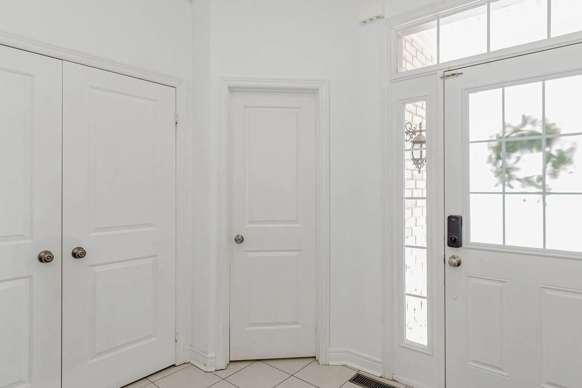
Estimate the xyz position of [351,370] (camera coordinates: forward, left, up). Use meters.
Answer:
(2.43, -0.42, -1.22)

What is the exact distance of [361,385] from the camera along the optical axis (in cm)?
224

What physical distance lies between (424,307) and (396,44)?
5.57ft

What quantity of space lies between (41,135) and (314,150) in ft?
5.35

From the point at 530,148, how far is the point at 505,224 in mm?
413

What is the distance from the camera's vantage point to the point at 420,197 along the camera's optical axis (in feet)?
7.20

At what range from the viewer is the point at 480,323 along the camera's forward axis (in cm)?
195

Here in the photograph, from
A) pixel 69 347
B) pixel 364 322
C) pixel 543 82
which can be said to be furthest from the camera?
pixel 364 322

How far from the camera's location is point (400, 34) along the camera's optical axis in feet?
7.61

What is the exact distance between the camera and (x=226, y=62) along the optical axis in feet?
8.22

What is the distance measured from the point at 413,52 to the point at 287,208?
133 cm

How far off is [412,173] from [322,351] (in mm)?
1387

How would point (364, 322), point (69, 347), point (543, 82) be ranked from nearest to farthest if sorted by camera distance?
point (543, 82) → point (69, 347) → point (364, 322)

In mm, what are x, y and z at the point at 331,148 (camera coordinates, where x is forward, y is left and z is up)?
(2536, -294, 323)

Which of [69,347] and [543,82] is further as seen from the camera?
[69,347]

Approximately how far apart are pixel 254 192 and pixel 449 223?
1.32m

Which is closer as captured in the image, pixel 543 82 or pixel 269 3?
pixel 543 82

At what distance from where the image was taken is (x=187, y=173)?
8.59ft

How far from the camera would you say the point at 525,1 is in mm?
1847

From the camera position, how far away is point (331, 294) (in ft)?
8.32

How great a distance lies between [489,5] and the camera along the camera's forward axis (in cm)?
195

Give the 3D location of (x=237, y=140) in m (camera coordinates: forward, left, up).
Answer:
(2.57, 0.38, 0.38)

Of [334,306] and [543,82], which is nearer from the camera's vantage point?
[543,82]
